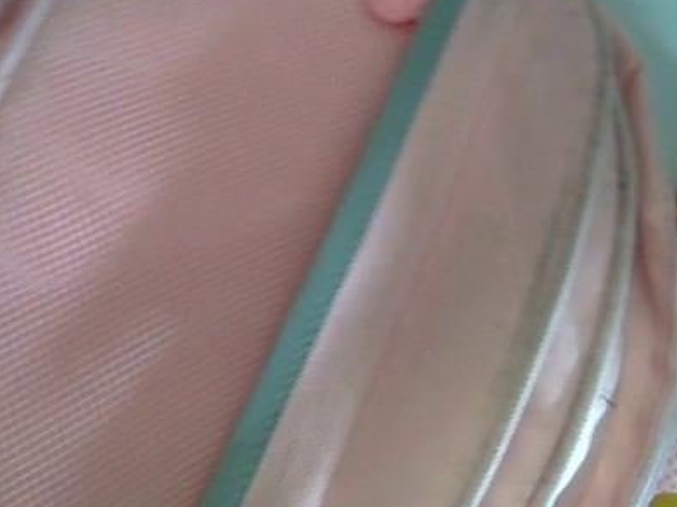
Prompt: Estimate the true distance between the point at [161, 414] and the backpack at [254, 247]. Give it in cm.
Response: ~5 centimeters.

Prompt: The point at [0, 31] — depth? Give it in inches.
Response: ~7 inches.

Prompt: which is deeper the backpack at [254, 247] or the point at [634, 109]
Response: The point at [634, 109].

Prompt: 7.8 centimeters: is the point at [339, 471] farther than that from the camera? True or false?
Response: True.

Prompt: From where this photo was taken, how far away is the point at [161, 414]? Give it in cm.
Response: ~15 centimeters.

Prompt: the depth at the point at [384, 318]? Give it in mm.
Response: ~169 millimeters.

